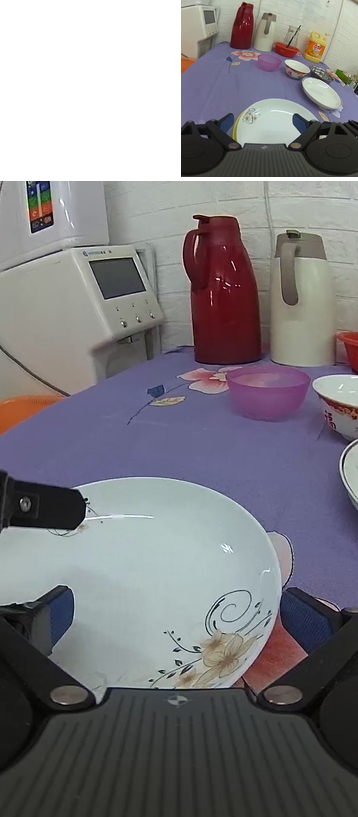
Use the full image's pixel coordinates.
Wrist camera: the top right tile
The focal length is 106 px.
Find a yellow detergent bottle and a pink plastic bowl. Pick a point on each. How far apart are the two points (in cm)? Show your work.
Yellow detergent bottle: pixel (316, 47), depth ≈ 67.7 cm
Pink plastic bowl: pixel (269, 64), depth ≈ 39.3 cm
Offset in the image plane ≈ 42.7 cm
Depth offset = 67.7 - 39.3 = 28.4 cm
Straight-line distance = √(offset in the image plane² + depth offset²) = √(42.7² + 28.4²) = 51.3 cm
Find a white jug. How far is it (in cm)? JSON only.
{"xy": [266, 32], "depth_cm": 55.0}
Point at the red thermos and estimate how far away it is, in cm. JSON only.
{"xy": [243, 26], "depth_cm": 53.9}
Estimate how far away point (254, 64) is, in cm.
44.6
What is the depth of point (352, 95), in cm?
45.0
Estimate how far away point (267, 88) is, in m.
0.33
